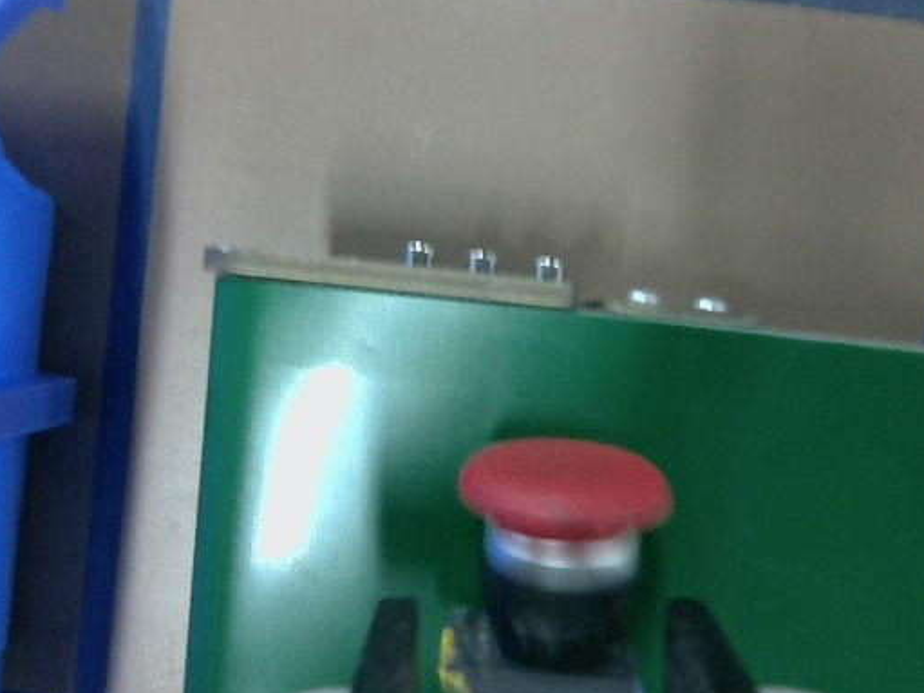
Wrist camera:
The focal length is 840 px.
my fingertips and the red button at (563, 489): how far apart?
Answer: 3.0 centimeters
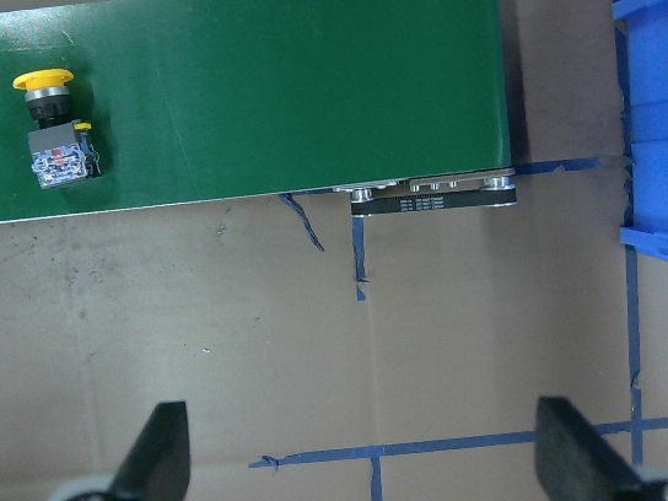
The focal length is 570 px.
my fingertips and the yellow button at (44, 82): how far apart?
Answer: 34.4 centimeters
